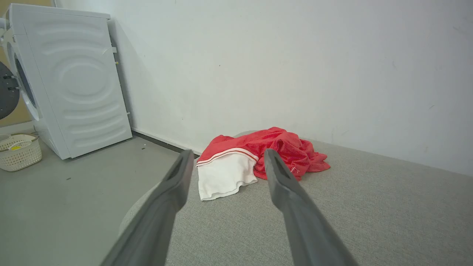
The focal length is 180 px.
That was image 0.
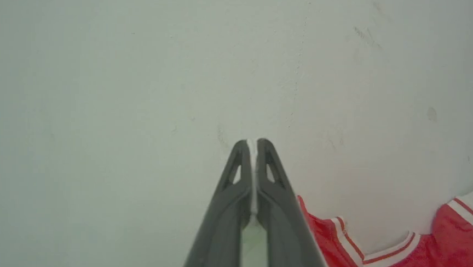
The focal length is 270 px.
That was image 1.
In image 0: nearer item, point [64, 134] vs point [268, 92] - Point [268, 92]
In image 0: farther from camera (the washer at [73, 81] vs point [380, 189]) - The washer at [73, 81]
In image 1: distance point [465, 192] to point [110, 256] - 36.0 centimeters
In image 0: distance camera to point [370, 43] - 52.8 centimeters
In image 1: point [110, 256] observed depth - 25.2 centimeters
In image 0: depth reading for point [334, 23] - 56.3 centimeters
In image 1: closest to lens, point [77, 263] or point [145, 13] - Point [145, 13]
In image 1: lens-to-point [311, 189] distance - 25.4 centimeters
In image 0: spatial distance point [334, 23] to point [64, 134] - 153.7 centimeters
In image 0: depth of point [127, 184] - 102.2 centimeters
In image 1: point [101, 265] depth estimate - 25.5 centimeters
